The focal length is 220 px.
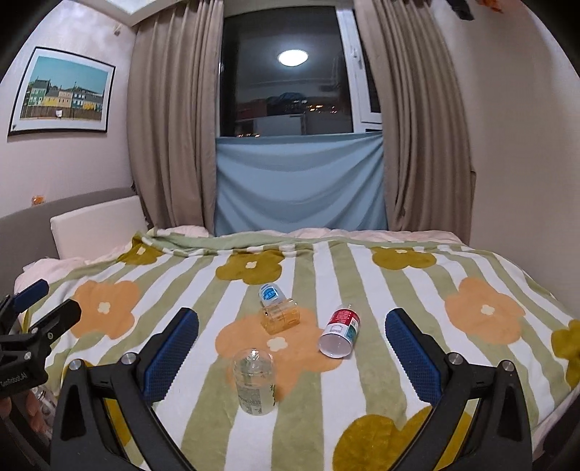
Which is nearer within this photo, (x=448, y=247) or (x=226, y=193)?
(x=448, y=247)

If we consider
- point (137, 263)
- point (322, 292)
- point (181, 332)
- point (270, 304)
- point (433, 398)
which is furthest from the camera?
point (137, 263)

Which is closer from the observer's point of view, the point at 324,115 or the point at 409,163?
the point at 409,163

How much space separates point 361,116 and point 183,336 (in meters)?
1.44

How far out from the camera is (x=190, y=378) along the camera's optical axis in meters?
0.33

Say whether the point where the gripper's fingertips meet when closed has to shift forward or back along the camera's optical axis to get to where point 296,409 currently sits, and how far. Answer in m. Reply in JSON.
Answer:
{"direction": "forward", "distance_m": 0.154}

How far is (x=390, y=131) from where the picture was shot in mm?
1015

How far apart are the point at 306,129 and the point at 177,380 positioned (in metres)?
1.42

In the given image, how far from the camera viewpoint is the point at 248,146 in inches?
48.45

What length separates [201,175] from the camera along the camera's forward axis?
1.16m

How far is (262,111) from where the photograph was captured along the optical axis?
1.27 meters

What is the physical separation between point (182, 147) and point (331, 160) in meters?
0.86

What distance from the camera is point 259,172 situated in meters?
1.28

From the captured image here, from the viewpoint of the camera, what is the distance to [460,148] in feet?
3.08

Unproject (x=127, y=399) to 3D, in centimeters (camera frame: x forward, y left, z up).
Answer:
(4.3, 5.1, -4.8)

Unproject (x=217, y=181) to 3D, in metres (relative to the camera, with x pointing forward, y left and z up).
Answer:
(1.297, 0.454, 0.411)

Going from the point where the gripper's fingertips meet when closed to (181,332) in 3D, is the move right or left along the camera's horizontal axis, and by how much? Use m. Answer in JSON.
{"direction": "left", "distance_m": 0.051}

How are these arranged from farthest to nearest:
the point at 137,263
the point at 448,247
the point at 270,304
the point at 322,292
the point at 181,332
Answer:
the point at 448,247 > the point at 137,263 > the point at 322,292 > the point at 270,304 > the point at 181,332

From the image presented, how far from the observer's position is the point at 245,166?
127.2 cm

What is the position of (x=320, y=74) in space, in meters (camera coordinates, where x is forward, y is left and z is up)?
(1.136, -0.197, 1.140)

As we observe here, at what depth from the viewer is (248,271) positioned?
0.77m

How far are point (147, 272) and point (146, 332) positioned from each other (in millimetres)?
320

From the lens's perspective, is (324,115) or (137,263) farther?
(324,115)

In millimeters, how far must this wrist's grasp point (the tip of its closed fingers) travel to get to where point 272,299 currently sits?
409

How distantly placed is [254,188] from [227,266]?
0.66 metres

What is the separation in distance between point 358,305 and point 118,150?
156.3 centimetres

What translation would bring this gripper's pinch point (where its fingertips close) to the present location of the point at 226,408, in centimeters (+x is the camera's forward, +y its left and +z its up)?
(15.5, 10.6, -22.6)
